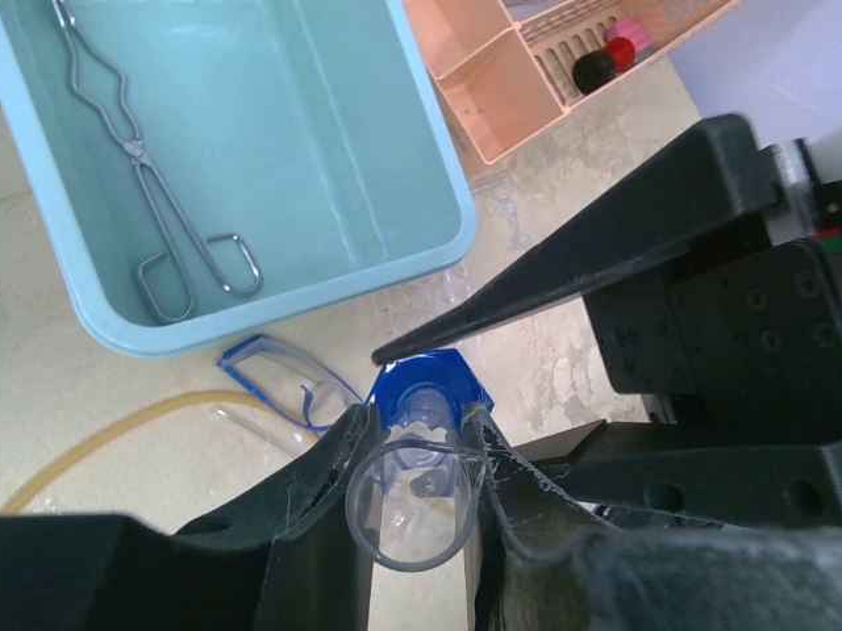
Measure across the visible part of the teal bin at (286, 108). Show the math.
Physical size ≈ 21.3 cm
Edge pixels: (33, 189), (421, 63)
Size in pixels = √((421 − 33)² + (189 − 63)²) = 408 px
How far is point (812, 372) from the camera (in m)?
0.119
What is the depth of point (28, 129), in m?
0.239
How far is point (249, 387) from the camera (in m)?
0.397
